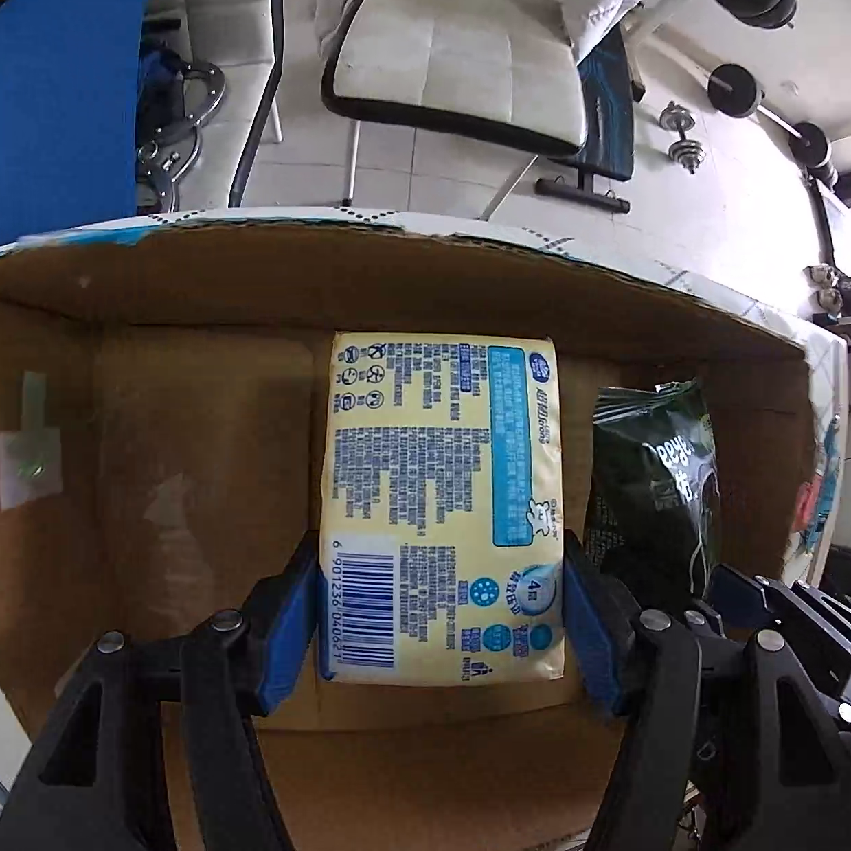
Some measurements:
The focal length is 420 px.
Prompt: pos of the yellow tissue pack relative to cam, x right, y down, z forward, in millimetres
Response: (1, 11, 100)

